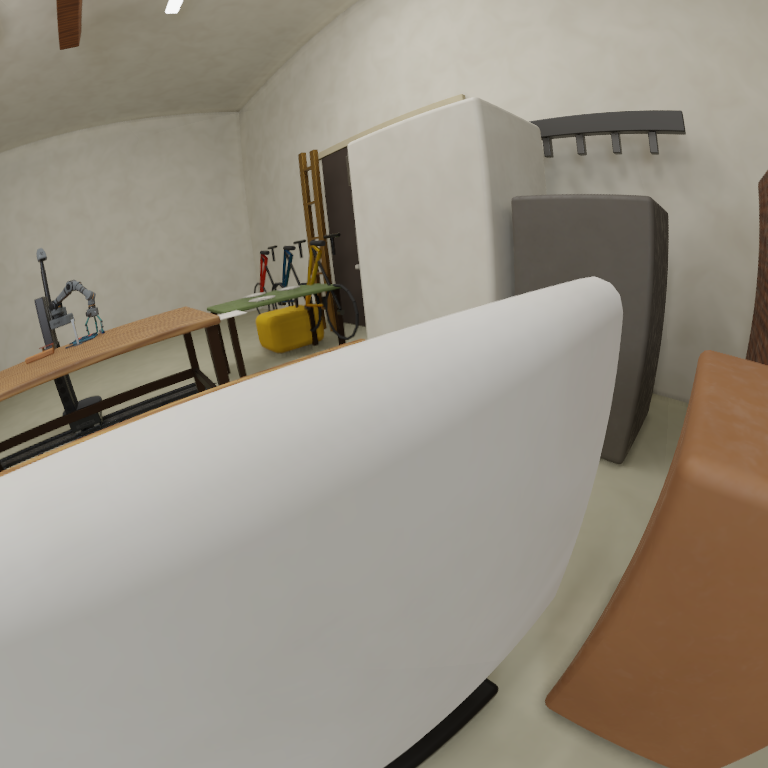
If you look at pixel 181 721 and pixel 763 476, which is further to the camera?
pixel 763 476

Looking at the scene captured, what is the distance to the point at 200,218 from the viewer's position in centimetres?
618.6

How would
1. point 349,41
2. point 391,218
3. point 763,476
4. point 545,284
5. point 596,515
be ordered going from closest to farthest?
point 763,476, point 596,515, point 545,284, point 391,218, point 349,41

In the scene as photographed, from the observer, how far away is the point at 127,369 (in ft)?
14.360

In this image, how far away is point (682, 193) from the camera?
64.11 inches

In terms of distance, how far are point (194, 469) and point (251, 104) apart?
8.144 m

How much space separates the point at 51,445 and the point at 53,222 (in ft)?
16.579

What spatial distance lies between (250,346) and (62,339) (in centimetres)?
431.1

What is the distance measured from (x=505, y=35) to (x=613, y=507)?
11.906 ft

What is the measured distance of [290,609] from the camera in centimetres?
11.3

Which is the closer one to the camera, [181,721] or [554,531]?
[181,721]

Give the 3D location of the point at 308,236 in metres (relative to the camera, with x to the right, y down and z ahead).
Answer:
(-1.011, -1.974, 4.511)

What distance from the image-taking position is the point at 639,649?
0.409 metres

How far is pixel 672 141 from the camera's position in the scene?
1.512 metres

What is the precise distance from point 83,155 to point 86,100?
4.499 ft

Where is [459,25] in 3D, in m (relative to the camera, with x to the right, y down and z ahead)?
(0.718, -3.409, 2.186)

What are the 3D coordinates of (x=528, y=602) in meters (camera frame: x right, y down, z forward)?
(0.177, 0.267, 0.364)

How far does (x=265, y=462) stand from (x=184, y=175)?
26.330 ft

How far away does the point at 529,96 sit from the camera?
214.5cm

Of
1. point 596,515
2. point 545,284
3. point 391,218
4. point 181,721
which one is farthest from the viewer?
point 391,218

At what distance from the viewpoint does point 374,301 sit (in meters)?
2.671

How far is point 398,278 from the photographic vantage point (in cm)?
239.5

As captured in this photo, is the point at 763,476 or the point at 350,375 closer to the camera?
the point at 350,375
